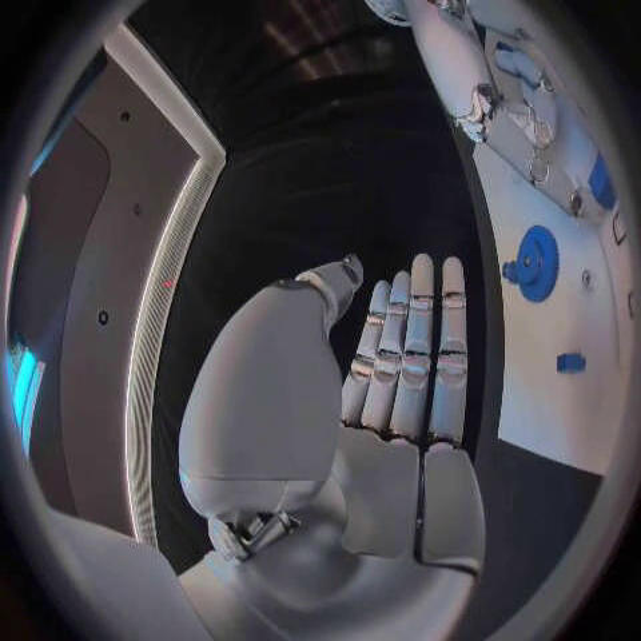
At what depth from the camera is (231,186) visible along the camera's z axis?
1005 mm

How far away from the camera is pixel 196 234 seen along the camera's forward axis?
1.03 meters

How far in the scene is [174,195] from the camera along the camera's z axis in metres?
0.92

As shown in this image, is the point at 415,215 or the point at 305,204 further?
the point at 305,204

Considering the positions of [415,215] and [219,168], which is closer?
[415,215]

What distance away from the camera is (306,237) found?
68.8 centimetres

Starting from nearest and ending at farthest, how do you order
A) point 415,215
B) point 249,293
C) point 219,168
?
point 415,215 < point 249,293 < point 219,168

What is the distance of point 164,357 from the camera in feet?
2.91

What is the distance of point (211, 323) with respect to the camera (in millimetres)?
771

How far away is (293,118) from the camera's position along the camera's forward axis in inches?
35.06

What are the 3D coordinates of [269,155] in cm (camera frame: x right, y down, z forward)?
(-34.2, -82.6, 93.3)

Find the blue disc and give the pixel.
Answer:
(537, 262)

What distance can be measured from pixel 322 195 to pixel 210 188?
1.04m

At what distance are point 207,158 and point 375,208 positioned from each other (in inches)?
55.36

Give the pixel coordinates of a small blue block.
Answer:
(570,362)

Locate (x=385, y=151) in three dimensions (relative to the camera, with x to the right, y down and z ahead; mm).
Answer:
(270, -598, 648)

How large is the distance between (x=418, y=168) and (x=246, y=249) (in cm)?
80.3

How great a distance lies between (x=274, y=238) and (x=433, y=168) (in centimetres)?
70.8

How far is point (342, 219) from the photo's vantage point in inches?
25.42
